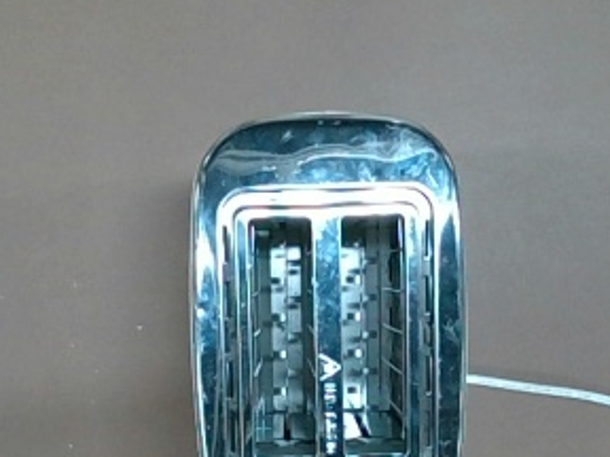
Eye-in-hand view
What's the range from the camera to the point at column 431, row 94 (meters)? The depth is 0.652 meters.
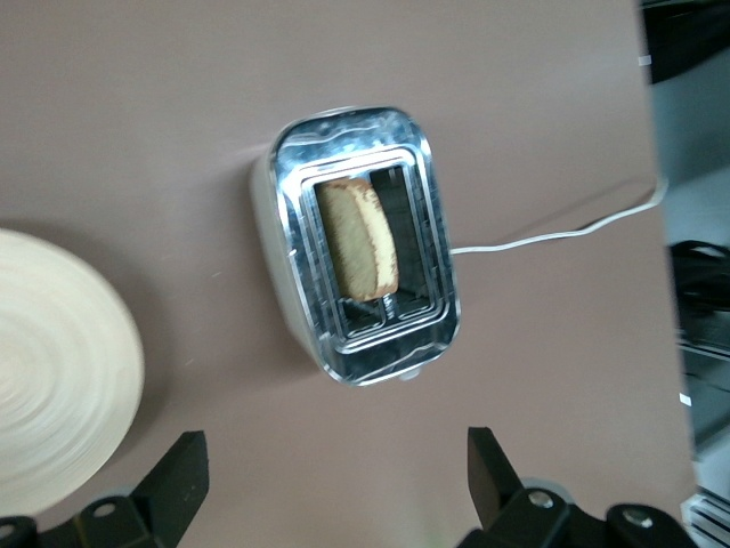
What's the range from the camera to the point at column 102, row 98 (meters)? The depth is 0.469 meters.
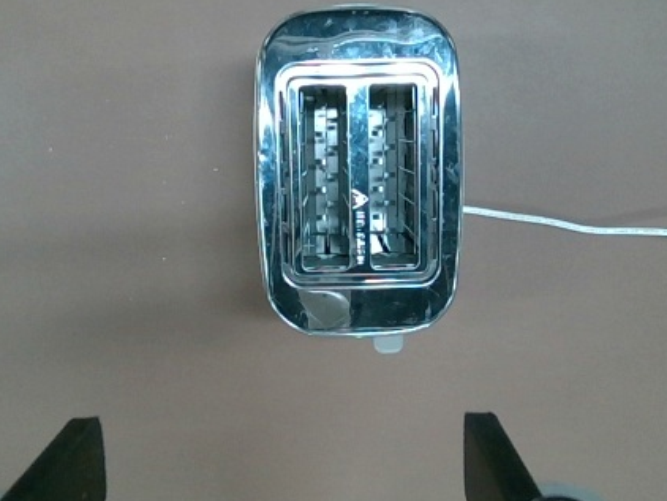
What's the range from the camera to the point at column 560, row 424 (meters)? The depth is 0.691 meters.
